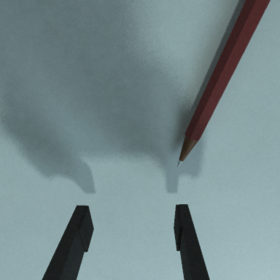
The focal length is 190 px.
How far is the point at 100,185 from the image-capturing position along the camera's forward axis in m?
0.14

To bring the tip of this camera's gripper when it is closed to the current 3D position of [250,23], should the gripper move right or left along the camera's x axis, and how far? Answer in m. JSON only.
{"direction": "right", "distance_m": 0.051}

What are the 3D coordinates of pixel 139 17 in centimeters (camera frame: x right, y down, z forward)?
(0.0, -5.6, 8.7)

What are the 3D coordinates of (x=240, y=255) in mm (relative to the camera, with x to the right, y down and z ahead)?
(95, 108, 173)

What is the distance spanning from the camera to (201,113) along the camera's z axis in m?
0.10

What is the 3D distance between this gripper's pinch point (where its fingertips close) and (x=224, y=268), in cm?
13.6

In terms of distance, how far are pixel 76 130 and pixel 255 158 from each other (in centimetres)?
11.6

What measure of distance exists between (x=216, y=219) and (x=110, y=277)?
130mm

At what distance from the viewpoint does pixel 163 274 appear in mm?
193

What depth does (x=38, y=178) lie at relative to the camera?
136mm

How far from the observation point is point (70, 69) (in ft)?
0.33

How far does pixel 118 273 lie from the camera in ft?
0.64

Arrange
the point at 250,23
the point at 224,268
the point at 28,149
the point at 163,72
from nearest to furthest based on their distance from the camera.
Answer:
1. the point at 250,23
2. the point at 163,72
3. the point at 28,149
4. the point at 224,268

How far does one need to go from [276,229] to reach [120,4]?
198 mm

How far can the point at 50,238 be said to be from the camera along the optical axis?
0.554 ft

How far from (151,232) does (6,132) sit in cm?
13.0

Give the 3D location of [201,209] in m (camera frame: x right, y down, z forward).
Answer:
(0.048, 0.054, 0.146)

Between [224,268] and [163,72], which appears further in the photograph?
[224,268]

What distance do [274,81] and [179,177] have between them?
0.262 ft

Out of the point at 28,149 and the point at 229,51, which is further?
the point at 28,149

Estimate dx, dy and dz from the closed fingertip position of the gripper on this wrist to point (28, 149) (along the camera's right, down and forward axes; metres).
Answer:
(-0.067, -0.042, 0.006)

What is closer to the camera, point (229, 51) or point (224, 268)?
point (229, 51)

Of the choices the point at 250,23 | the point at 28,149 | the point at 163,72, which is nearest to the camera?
the point at 250,23

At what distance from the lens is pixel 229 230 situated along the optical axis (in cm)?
15.7

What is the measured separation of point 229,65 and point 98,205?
0.422ft

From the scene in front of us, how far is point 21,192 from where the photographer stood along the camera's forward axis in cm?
14.4

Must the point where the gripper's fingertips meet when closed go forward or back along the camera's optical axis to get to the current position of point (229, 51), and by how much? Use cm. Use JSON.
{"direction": "back", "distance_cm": 3.4}
